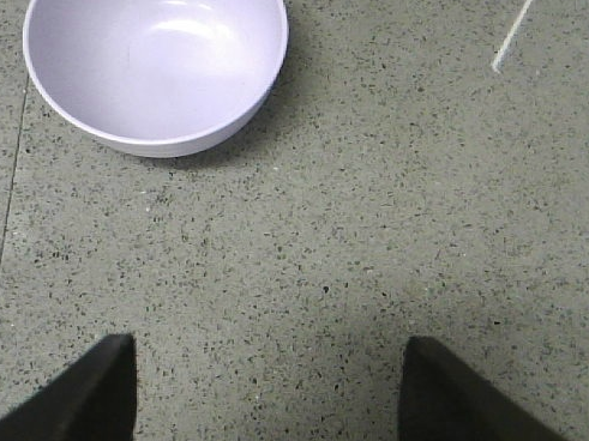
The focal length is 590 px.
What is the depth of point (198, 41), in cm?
35.1
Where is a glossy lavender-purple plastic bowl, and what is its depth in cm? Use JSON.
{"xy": [156, 52], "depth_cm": 35.1}
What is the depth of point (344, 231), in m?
0.329
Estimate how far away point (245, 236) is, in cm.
32.6
